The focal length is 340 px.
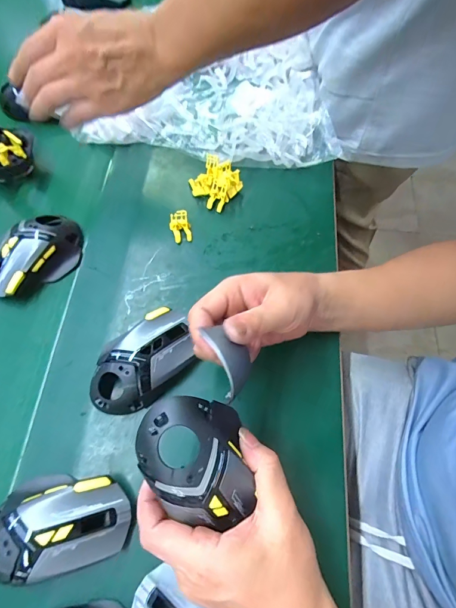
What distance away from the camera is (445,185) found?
1.305 metres

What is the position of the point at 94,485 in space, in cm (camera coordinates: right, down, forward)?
(-11.0, 15.1, 27.8)

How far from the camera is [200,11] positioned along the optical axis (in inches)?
11.09

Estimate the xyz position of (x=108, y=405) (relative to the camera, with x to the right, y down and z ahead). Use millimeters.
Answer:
(-111, 96, 316)

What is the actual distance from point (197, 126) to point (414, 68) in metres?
0.265

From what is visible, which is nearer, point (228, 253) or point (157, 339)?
point (157, 339)

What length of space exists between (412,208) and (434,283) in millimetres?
1085

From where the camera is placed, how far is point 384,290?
1.064 feet

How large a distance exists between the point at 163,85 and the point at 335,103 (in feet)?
0.760

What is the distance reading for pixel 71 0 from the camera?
2.098 ft

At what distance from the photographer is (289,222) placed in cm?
43.0

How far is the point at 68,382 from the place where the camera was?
0.337 metres

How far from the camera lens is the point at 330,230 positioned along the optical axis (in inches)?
16.64

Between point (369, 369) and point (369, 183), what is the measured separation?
0.285 m

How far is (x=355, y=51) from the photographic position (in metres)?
0.395

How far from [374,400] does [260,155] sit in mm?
365

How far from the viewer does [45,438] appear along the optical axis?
314mm

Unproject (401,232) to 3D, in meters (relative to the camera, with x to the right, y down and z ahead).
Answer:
(0.652, -0.264, 1.235)

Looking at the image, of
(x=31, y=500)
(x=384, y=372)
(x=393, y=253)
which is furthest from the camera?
(x=393, y=253)

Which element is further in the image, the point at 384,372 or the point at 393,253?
the point at 393,253

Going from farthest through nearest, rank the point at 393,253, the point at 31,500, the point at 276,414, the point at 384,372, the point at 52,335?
the point at 393,253, the point at 384,372, the point at 52,335, the point at 276,414, the point at 31,500

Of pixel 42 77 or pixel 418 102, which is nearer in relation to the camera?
pixel 42 77

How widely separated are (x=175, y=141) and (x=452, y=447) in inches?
19.51
